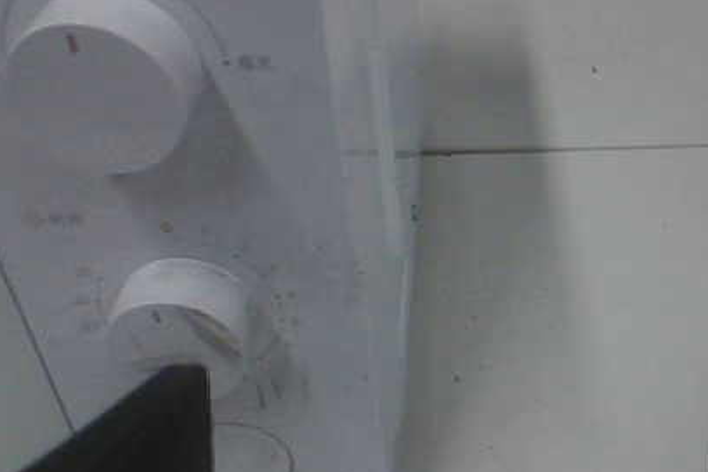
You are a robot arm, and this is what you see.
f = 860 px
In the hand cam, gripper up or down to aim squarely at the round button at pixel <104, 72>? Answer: up
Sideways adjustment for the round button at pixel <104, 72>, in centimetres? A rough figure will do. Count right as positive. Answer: -7
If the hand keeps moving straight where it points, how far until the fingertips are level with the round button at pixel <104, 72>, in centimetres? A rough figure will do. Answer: 7
